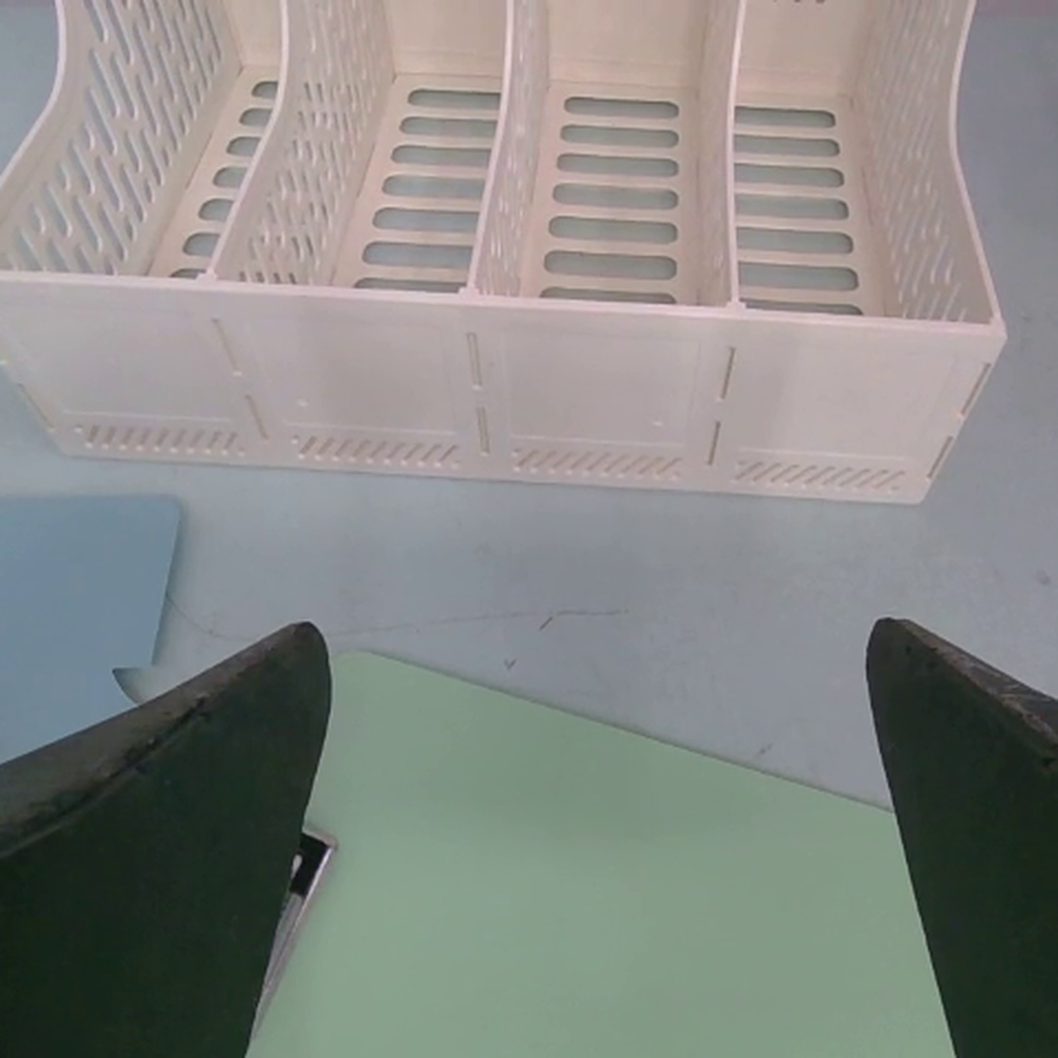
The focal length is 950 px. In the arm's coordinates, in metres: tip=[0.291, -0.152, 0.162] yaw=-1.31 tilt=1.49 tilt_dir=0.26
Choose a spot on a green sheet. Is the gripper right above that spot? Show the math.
Green sheet: pixel (600, 893)
Spot straight below the gripper: (577, 893)
Gap right in the picture ≈ 0.007 m
Gap up in the picture ≈ 0.000 m
Picture right, in the arm's axes = (cos(yaw), sin(yaw)) = (cos(-1.31), sin(-1.31)) = (0.258, -0.966)
Picture up, in the arm's axes = (-sin(yaw), cos(yaw)) = (0.966, 0.258)
Move = gap right × picture right + gap up × picture up = 0.007 × (0.258, -0.966) + 0.000 × (0.966, 0.258) = (0.002, -0.007) m
New position = tip + move = (0.291, -0.152) + (0.002, -0.007) = (0.293, -0.159) m
Distance to move = √(0.002² + (-0.007)²) = 0.007 m
Lined up (within 0.02 m)? 0.007 < 0.02, so yes
